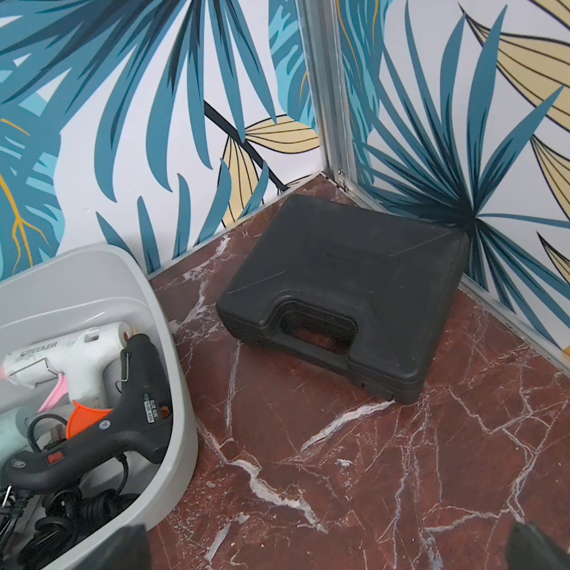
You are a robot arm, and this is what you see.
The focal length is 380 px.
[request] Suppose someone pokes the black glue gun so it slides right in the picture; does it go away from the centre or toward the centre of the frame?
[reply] toward the centre
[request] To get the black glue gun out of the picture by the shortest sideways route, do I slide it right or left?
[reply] left
